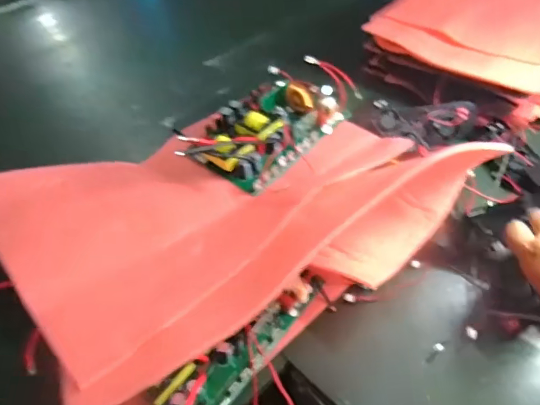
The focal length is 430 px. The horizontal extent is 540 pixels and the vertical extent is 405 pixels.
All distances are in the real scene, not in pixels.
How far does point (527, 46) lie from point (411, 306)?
44.8 cm

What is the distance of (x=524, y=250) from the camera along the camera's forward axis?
0.383 m

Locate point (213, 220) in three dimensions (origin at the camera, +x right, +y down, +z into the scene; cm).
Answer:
(-6.5, 2.1, 51.4)

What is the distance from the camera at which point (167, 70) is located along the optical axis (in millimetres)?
1712

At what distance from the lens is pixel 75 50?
161.2 cm

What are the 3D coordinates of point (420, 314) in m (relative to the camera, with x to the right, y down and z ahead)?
(0.166, 0.125, 0.468)

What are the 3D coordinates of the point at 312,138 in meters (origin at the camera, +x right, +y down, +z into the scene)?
(0.058, -0.088, 0.592)

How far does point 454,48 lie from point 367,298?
1.370ft

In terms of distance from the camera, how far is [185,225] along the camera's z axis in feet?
1.668

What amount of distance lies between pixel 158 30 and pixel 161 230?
1.345m

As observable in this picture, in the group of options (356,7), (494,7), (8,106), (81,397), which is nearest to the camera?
(81,397)

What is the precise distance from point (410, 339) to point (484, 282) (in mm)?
117

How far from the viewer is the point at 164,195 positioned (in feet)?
1.783

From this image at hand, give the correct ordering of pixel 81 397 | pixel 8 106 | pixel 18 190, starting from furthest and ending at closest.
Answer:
1. pixel 8 106
2. pixel 18 190
3. pixel 81 397

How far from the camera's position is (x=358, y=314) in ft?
1.570

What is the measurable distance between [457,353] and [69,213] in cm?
44.0

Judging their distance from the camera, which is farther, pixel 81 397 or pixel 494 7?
pixel 494 7

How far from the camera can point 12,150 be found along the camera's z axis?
166.2 cm

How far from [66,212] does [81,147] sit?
1.448 m

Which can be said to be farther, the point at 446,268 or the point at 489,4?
the point at 489,4

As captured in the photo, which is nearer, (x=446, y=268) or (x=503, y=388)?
(x=503, y=388)

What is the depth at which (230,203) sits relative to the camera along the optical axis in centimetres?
53.5

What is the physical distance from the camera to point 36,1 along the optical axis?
4.973ft
